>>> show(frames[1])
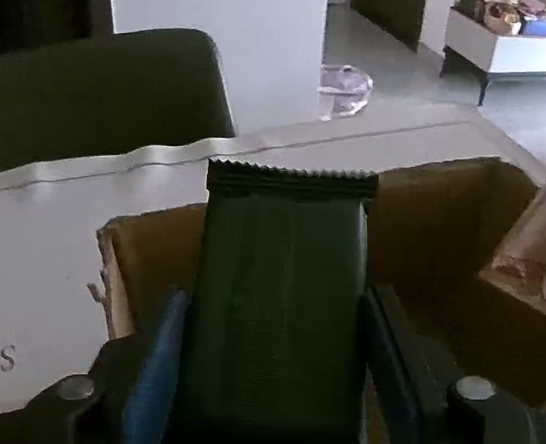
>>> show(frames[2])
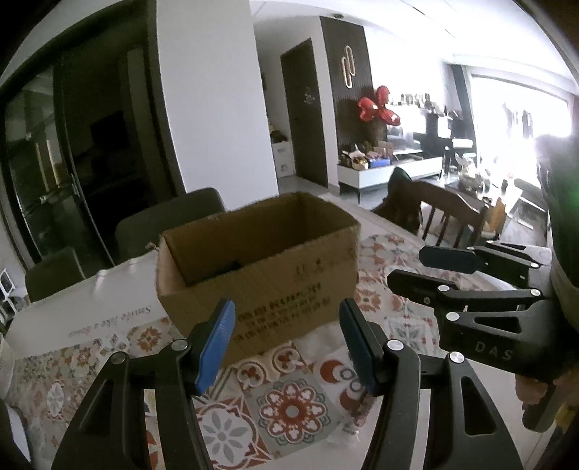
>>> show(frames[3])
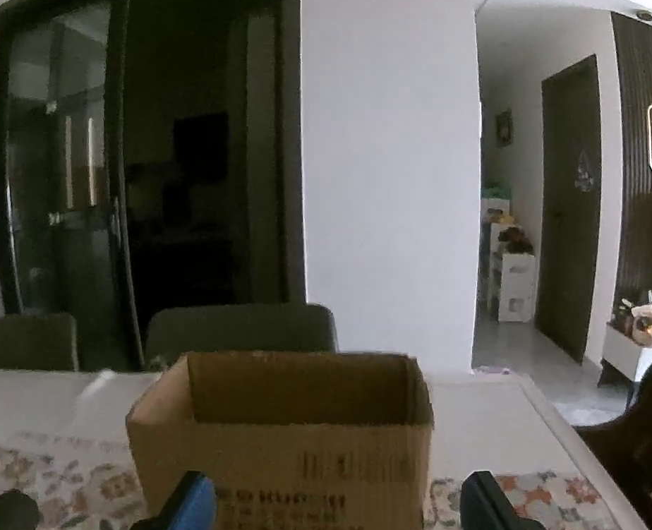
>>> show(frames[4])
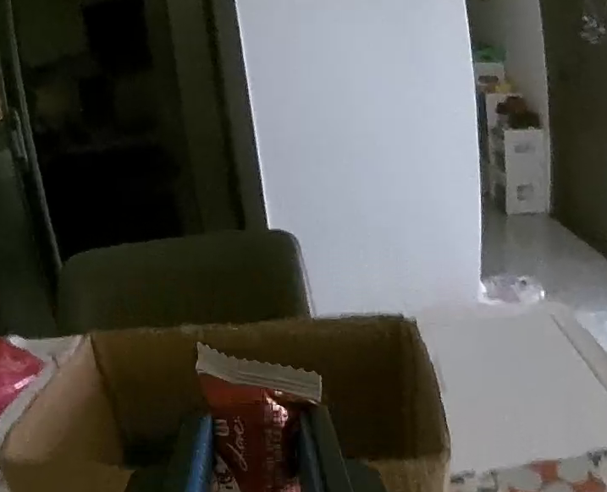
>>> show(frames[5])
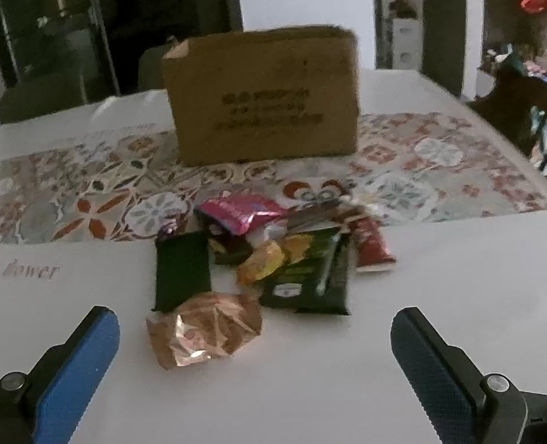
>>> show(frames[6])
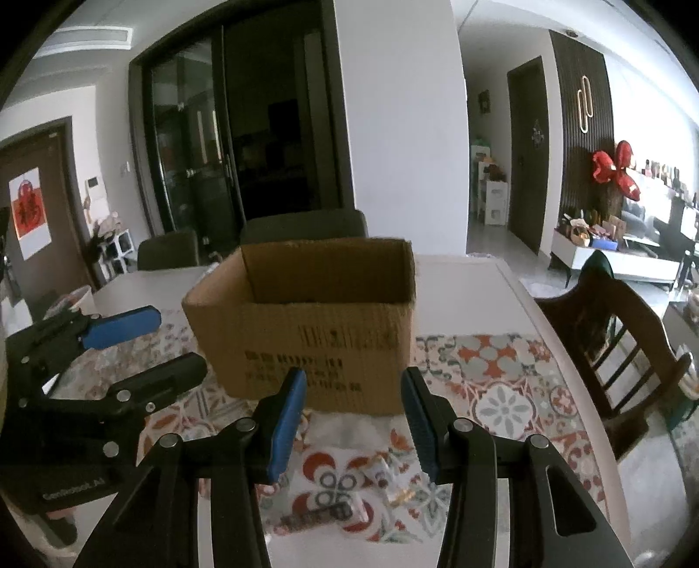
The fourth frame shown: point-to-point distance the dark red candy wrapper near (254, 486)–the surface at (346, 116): 130.3 cm.
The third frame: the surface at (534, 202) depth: 344.2 cm.
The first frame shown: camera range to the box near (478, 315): 31.5 cm.
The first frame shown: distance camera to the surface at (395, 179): 25.4 cm.
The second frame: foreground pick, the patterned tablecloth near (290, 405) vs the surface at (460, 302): The surface at (460, 302).
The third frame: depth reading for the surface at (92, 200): 163.3 cm.
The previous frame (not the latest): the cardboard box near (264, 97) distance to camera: 38.9 cm.
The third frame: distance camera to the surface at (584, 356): 251.0 cm.
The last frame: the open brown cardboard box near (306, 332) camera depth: 22.6 cm.
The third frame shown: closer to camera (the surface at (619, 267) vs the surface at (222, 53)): The surface at (222, 53).
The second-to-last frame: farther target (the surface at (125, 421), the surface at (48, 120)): The surface at (48, 120).
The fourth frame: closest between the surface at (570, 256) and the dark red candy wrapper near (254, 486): The dark red candy wrapper near (254, 486).
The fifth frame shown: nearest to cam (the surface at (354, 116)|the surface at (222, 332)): The surface at (222, 332).
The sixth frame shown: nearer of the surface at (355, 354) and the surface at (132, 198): The surface at (355, 354).
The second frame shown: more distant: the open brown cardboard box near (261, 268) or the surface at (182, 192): The surface at (182, 192).
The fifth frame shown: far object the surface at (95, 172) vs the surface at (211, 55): The surface at (95, 172).
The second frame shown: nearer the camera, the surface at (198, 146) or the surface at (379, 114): The surface at (198, 146).
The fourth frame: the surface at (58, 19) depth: 141.9 cm.
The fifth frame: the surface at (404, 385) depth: 20.0 cm.
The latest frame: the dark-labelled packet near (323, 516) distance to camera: 17.7 cm.
